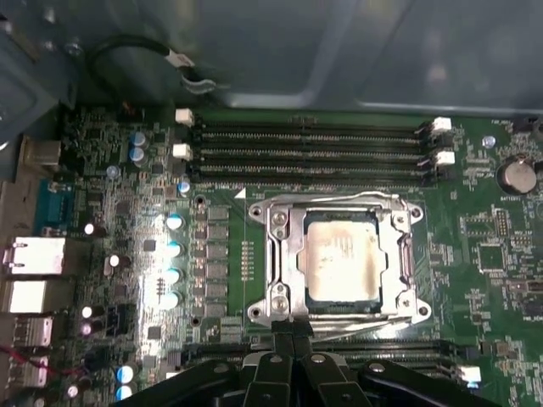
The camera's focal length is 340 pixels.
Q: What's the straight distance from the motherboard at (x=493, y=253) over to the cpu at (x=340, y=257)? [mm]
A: 97 millimetres
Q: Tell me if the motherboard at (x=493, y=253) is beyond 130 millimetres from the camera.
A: Yes
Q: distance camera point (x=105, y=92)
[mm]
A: 170 millimetres
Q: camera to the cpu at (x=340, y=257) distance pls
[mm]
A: 185 millimetres
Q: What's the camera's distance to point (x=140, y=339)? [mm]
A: 178 millimetres
